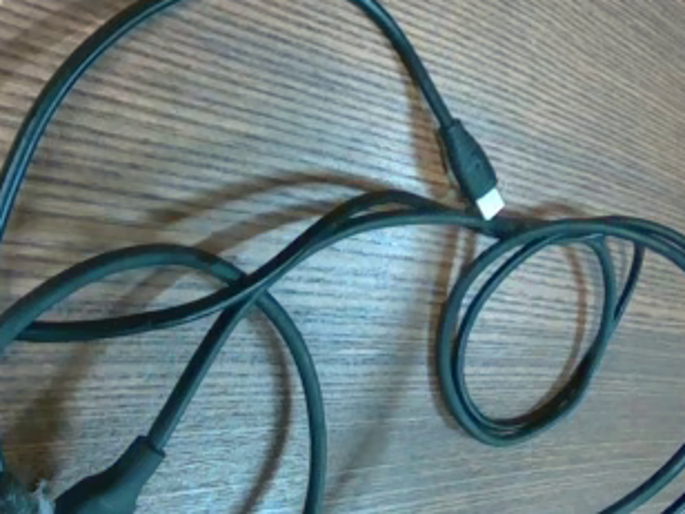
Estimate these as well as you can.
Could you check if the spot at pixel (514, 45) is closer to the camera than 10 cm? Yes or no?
no
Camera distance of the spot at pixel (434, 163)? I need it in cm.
19.4 cm from the camera.
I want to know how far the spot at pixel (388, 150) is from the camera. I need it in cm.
Close to 18.3 cm.
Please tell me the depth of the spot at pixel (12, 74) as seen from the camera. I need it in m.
That's 0.129 m.
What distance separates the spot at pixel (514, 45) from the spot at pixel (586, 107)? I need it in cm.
4.2 cm or so.
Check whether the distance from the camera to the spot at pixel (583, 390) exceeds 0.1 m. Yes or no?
yes
